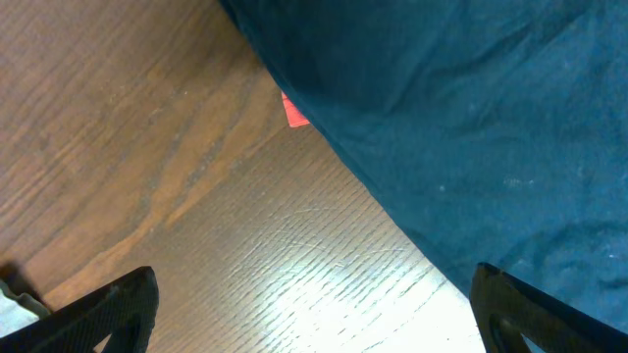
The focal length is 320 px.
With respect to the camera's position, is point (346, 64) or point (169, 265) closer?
point (346, 64)

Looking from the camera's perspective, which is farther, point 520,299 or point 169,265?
point 169,265

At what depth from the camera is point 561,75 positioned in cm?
19.6

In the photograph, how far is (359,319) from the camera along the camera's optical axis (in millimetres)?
229

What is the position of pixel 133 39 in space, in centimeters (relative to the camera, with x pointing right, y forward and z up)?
(-11.8, 21.0, 9.0)

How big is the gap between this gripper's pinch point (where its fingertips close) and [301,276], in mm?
137

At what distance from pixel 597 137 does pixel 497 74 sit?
0.078m

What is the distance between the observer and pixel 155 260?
228 millimetres

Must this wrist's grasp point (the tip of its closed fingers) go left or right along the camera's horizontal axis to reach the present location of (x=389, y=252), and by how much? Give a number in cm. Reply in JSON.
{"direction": "right", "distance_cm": 5.5}

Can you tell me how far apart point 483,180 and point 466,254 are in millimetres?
52

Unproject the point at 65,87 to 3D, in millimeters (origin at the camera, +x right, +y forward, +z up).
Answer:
(-168, 215, 60)

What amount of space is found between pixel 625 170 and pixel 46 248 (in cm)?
40.3

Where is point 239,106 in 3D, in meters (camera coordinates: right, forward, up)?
(-0.048, 0.213, 0.046)

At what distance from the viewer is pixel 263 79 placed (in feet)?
0.690

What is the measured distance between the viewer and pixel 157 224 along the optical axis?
22.5 centimetres

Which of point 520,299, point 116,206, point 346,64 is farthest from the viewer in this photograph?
point 116,206

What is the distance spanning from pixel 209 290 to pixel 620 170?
29.0 cm

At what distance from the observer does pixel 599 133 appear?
202mm

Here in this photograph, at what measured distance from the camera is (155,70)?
212 millimetres

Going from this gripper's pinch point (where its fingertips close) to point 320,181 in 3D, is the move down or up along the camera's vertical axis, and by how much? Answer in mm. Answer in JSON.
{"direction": "up", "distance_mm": 30}

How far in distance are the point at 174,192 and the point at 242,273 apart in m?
0.075

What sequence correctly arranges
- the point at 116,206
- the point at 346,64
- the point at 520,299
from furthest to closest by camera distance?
the point at 116,206
the point at 346,64
the point at 520,299

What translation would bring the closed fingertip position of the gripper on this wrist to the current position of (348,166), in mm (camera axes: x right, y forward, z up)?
(26, 120, 41)

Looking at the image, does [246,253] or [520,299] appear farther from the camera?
[246,253]

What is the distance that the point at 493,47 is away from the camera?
0.196 meters

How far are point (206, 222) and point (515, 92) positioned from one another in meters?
0.221

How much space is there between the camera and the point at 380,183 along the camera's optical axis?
214 mm
